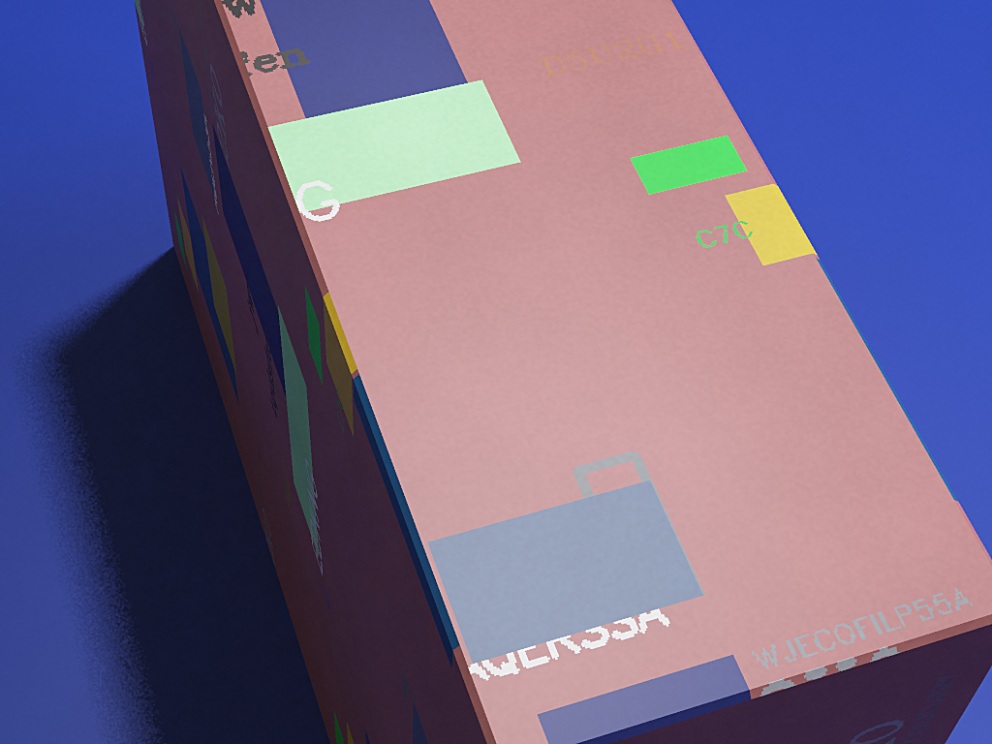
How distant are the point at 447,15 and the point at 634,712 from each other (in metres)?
0.108

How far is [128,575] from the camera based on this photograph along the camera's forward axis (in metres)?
0.389

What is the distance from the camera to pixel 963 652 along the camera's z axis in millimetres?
205

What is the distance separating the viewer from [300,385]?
26.7 centimetres

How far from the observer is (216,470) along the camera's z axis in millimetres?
405

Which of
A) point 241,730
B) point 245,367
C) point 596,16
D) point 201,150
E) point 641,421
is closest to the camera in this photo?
point 641,421

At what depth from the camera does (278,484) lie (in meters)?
0.337

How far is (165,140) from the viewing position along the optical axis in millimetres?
389

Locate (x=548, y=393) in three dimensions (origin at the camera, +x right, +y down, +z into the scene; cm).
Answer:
(0.6, 0.3, 21.5)

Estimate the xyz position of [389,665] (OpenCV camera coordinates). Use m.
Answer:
(-0.015, 0.041, 0.249)

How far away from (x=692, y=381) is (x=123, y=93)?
29.2 centimetres

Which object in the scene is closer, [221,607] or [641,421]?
[641,421]

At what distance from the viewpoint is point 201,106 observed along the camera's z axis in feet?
0.989

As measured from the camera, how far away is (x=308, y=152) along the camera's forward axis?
0.236 metres

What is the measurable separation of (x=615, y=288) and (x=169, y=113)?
0.167m

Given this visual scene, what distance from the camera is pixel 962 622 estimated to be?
200 millimetres

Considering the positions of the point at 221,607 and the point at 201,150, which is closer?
the point at 201,150

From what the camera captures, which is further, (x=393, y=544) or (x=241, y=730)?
(x=241, y=730)

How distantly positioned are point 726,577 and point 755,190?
5.8cm

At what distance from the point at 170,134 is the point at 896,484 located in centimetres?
20.8

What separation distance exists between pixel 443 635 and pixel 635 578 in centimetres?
2.2

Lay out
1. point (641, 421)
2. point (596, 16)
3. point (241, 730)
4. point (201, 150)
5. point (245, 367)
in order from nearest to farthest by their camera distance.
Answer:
point (641, 421), point (596, 16), point (201, 150), point (245, 367), point (241, 730)

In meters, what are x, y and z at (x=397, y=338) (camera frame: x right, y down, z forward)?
(-0.012, -0.004, 0.219)
